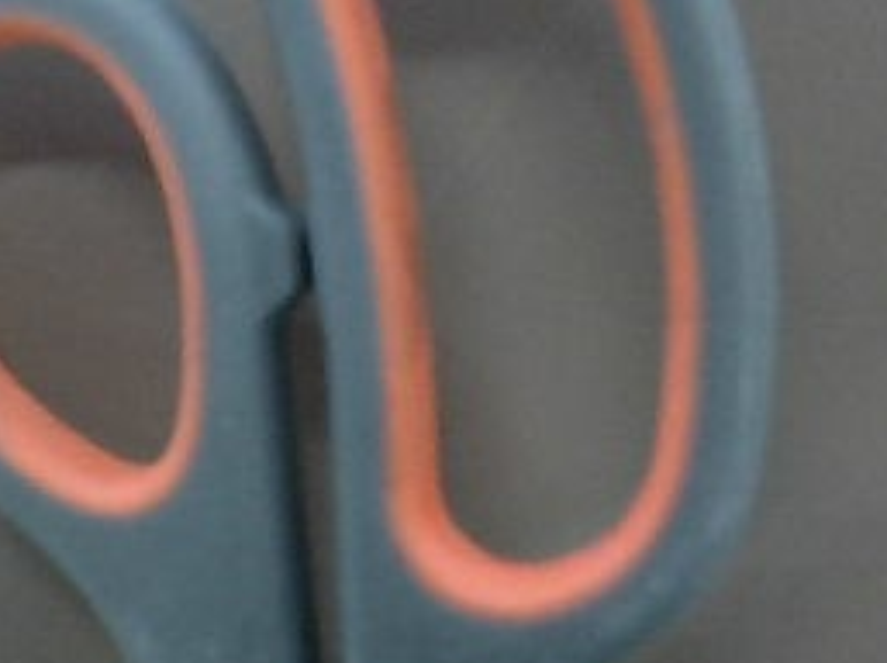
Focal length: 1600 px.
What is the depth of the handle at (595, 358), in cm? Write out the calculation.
True size ≈ 3.7 cm
Opposite edges: (334, 384), (767, 341)
Size in the image = √((767 - 334)² + (384 - 341)²) = 435 px
Distance from the camera = focal length × true size / size in the image = 1600 × 3.7 / 435 = 13.6 cm
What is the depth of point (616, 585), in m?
0.13
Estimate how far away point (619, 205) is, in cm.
14.6
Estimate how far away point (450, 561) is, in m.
0.13
